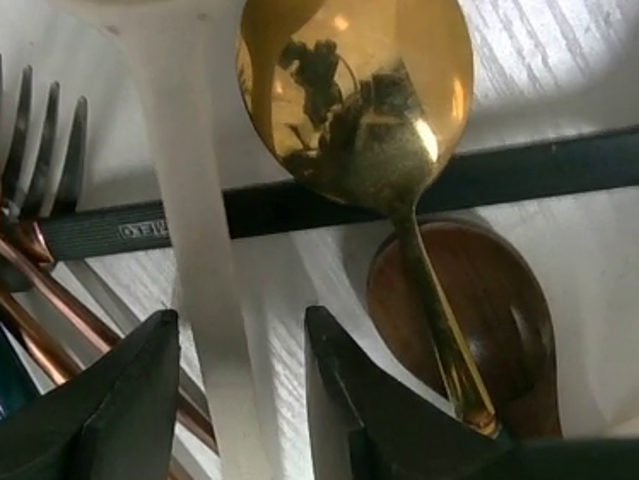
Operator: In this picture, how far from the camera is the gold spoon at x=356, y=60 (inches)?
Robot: About 4.4 inches.
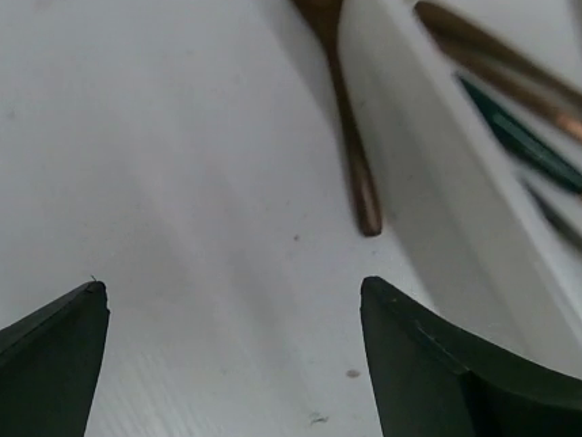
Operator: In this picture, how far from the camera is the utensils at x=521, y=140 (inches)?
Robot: About 10.4 inches.
